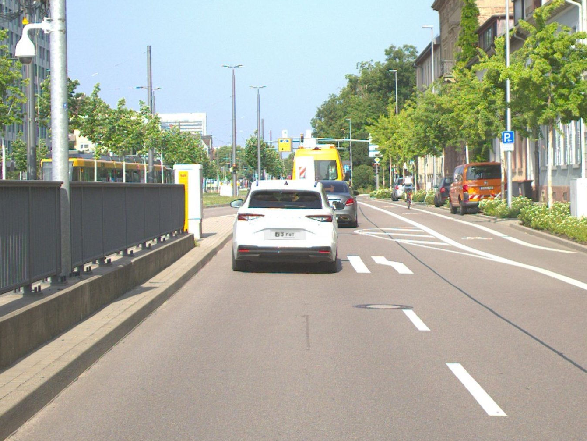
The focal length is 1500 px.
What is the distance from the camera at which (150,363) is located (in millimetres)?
12933

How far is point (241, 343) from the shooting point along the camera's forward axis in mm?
14761

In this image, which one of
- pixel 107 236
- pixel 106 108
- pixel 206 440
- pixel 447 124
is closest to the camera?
pixel 206 440

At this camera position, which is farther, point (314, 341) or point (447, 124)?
point (447, 124)

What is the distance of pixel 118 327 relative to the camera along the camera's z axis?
1448 cm

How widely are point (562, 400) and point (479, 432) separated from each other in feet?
5.57

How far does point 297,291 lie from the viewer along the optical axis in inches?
855

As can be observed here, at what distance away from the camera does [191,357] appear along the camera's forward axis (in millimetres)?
13385

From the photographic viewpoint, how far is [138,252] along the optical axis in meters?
20.6

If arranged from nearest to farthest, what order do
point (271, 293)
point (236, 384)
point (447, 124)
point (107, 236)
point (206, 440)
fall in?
1. point (206, 440)
2. point (236, 384)
3. point (107, 236)
4. point (271, 293)
5. point (447, 124)

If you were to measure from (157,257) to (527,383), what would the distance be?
32.5 ft

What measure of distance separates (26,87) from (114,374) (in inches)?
1447

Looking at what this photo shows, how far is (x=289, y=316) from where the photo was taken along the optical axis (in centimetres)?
1779

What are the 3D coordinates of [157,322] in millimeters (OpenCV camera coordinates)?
(-1504, 1123, 16668)

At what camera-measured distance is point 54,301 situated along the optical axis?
12.9m

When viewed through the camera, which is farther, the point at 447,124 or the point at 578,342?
the point at 447,124

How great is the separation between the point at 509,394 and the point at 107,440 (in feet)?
11.8

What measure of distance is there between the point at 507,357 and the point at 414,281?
10.7 metres

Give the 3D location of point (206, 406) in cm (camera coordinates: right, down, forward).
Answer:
(-61, 128, 1048)

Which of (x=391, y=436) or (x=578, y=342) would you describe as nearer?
(x=391, y=436)

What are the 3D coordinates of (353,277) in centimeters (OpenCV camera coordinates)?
(100, 94, 2497)

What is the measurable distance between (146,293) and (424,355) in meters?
6.10

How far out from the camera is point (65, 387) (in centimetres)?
1069
